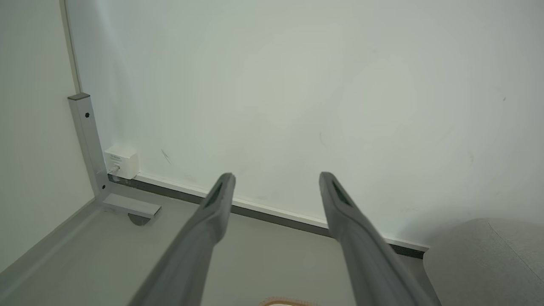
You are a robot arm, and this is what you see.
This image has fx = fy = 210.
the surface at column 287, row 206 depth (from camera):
74.5 cm
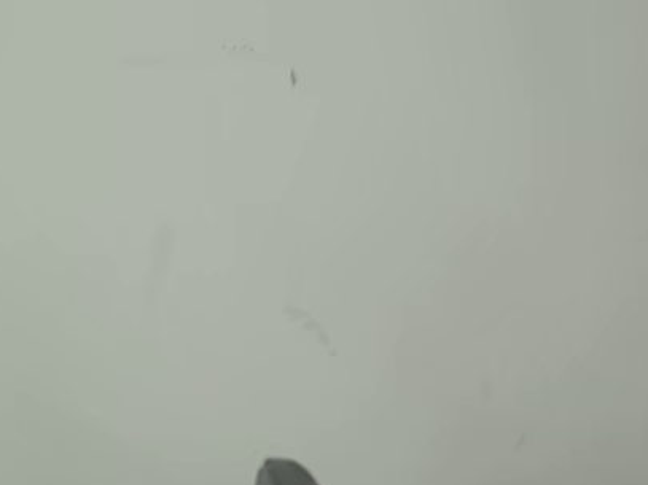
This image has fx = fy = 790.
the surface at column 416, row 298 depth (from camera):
57.7 cm
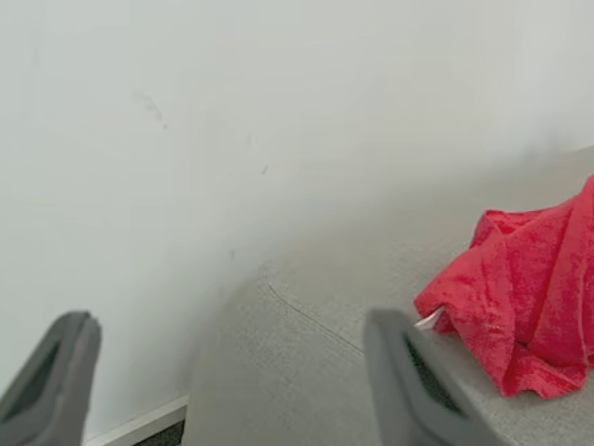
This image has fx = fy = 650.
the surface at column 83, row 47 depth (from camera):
50.3 cm
